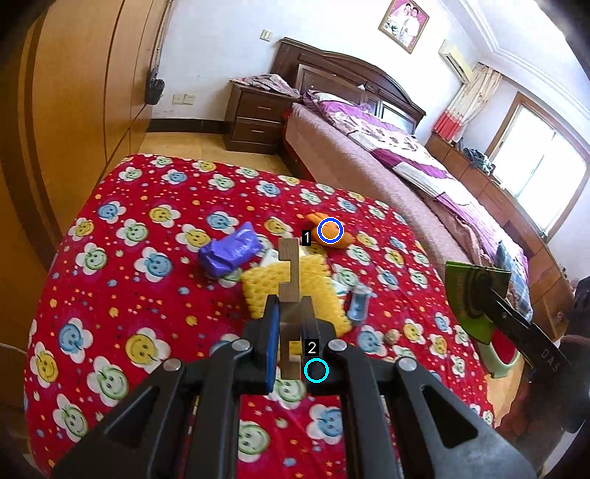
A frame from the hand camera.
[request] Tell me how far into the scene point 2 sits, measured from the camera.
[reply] 6.8 centimetres.
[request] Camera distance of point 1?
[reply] 28.3 centimetres.
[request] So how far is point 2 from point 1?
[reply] 22.6 centimetres.
